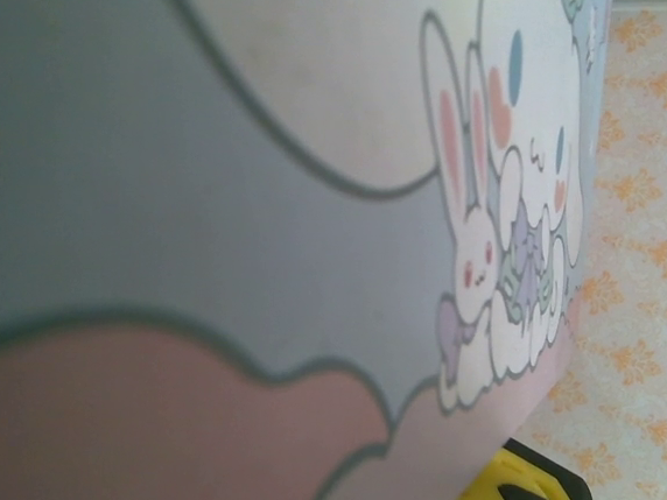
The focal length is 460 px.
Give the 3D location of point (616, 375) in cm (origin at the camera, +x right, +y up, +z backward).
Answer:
(36.3, -16.2, -59.0)

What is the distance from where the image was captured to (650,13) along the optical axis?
0.633 metres

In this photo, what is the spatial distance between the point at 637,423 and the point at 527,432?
5.11 inches

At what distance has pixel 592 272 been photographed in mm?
622

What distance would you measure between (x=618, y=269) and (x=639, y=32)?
0.325m

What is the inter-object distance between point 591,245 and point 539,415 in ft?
0.796

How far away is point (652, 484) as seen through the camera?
1.825 feet

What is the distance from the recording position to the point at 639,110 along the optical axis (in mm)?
624

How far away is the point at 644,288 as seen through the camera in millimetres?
591

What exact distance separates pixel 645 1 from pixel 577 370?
501 millimetres

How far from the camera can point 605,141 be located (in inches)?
25.15

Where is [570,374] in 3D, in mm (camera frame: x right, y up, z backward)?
(317, -167, -615)

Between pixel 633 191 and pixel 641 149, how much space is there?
57 mm

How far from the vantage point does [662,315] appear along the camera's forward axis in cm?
57.7

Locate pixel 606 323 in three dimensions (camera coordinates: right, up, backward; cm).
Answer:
(35.8, -9.6, -60.5)

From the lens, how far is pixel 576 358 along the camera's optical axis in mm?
615

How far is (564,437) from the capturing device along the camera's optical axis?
0.607 metres
